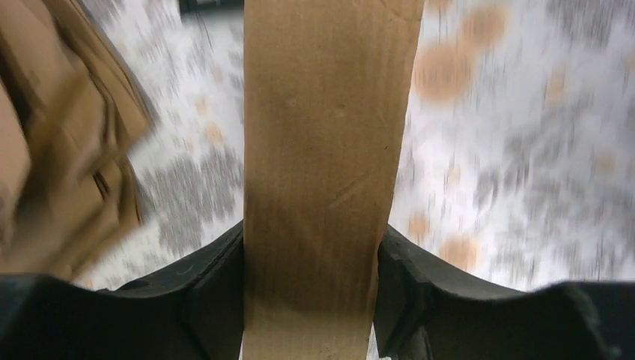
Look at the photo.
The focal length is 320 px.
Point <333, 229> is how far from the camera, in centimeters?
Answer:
10.5 cm
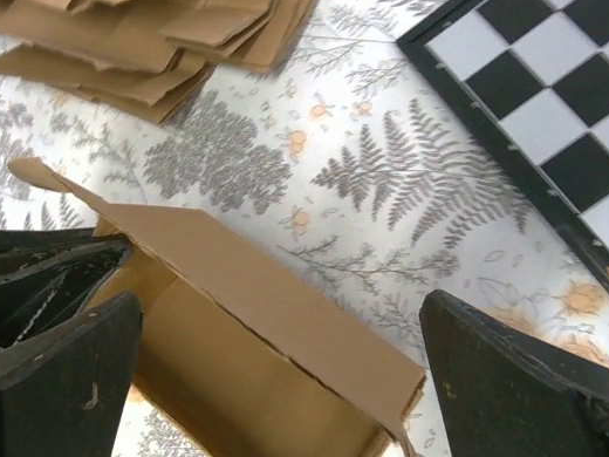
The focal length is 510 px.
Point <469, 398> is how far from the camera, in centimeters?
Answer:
11.1 cm
